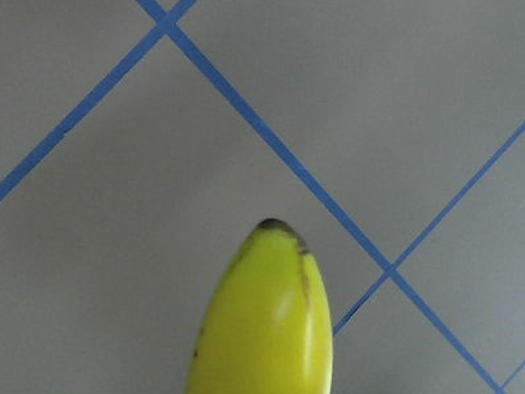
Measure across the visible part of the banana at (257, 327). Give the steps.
True size ≈ 4.1 cm
Endpoints: (204, 321), (332, 337)
Size in the image = √((332 - 204)² + (337 - 321)²) = 129 px
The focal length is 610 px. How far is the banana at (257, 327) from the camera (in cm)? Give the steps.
Distance = focal length × true size / size in the image = 610 × 4.1 / 129 = 19.4 cm
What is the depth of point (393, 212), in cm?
61.2
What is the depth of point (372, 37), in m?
0.51
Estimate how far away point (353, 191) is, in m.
0.57
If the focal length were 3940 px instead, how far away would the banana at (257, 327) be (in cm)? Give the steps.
Distance = focal length × true size / size in the image = 3940 × 4.1 / 129 = 125.2 cm
